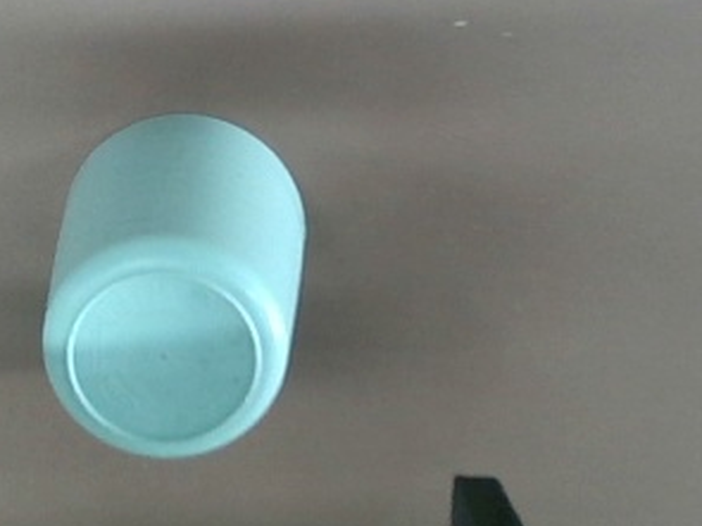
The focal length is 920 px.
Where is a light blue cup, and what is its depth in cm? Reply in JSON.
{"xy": [179, 255], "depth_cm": 20.1}
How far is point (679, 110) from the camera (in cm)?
27.7
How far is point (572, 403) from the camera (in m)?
0.30
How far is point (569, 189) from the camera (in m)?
0.28
